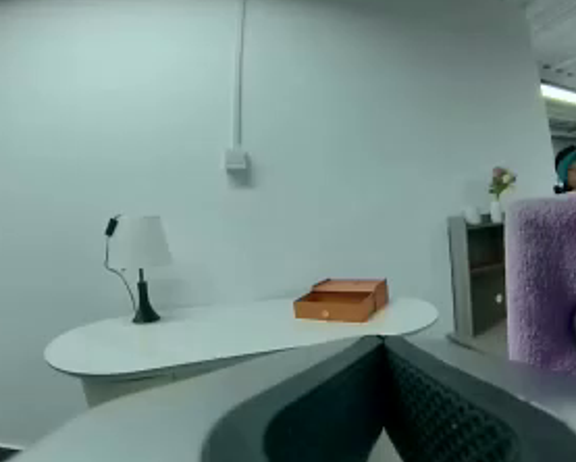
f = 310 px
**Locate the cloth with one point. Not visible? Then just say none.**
[566, 277]

